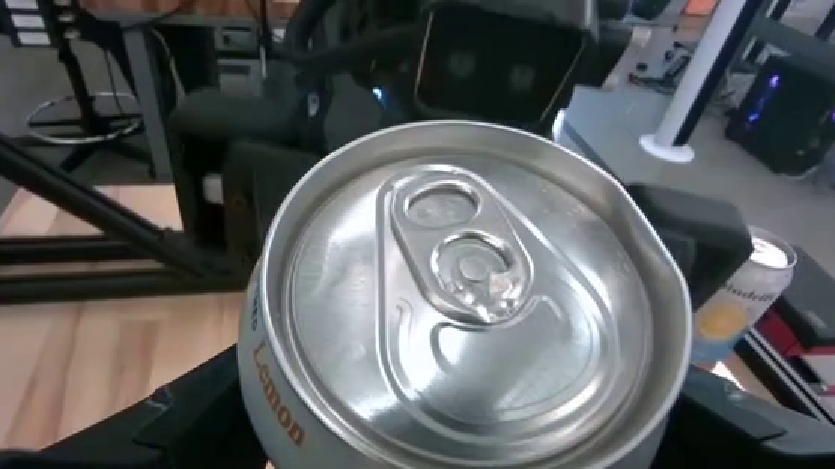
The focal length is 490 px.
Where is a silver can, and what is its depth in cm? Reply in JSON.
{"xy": [464, 338], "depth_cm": 6.5}
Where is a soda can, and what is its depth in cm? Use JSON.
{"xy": [759, 283], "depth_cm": 38.7}
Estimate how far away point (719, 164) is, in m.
2.735
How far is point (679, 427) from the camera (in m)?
0.072
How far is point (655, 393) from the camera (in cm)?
6.2
